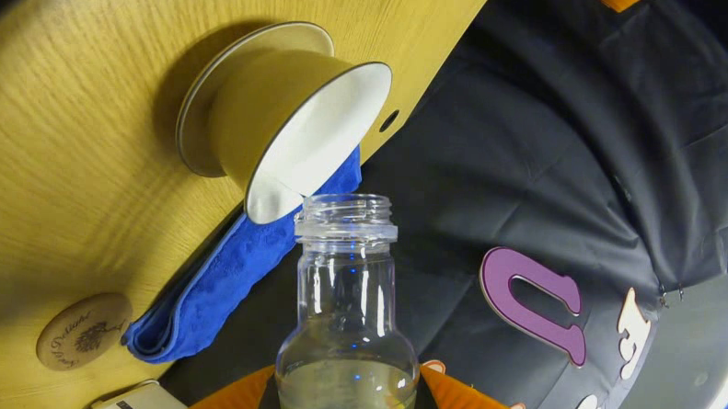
distance from the bottle at x=348, y=357 to pixel x=392, y=163 is roughly twenty-four inches
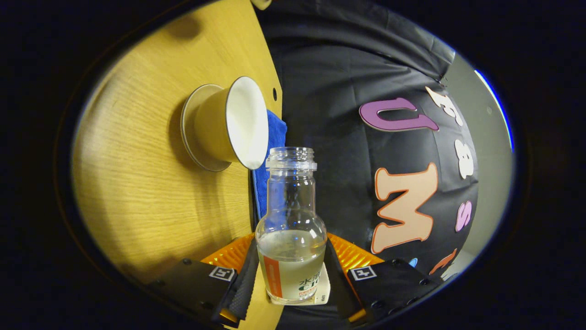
distance from pixel x=287, y=217 to pixel x=376, y=92 is roughly twenty-eight inches
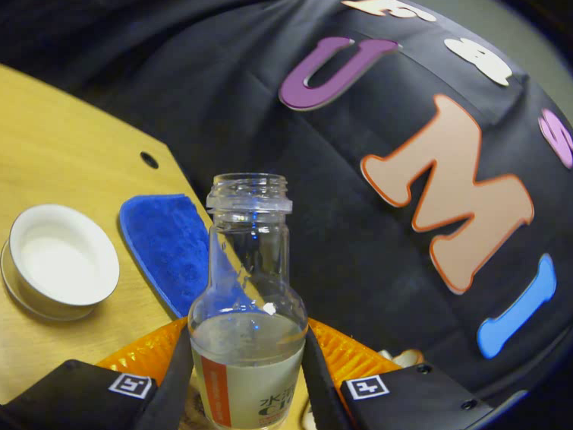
distance from pixel x=188, y=171 to pixel x=204, y=355 is roughly twenty-two inches
